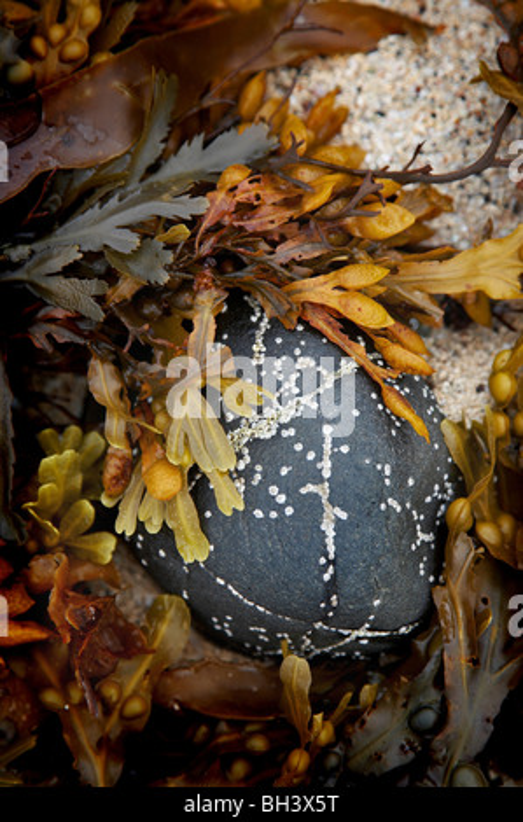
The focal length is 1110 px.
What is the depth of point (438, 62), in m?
0.568
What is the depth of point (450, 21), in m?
0.570
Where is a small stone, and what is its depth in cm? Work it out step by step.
Position in the image: (317, 508)
Edge pixels: (303, 651), (327, 343)
Size in pixels = sqrt((327 - 303)^2 + (651 - 343)^2) = 309 px
Real size: about 14.0 cm
Depth = focal length * real size / size in pixels = 1110 * 14.0 / 309 = 50.3 cm
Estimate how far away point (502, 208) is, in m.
0.568
